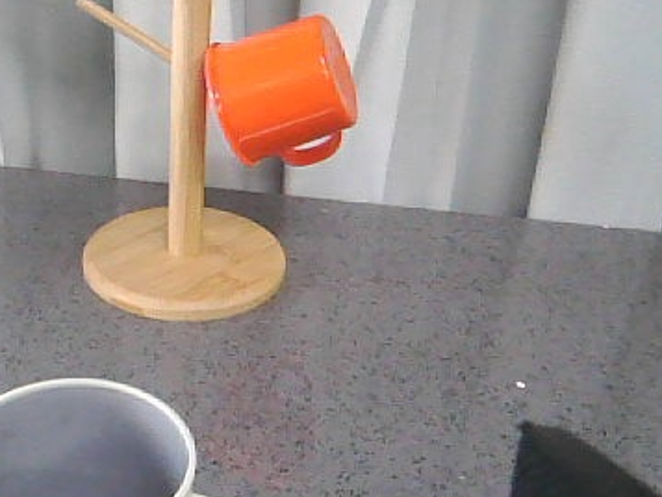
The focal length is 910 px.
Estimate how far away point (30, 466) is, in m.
0.341
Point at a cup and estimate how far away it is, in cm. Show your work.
Location: (279, 86)
Endpoints: (217, 117), (352, 78)
Apparent size = sqrt((352 - 217)^2 + (117 - 78)^2) = 141 px
Real size ≈ 8.2 cm
Depth = focal length * real size / apparent size = 910 * 8.2 / 141 = 52.9 cm
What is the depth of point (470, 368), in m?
0.516
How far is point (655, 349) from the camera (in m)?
0.540
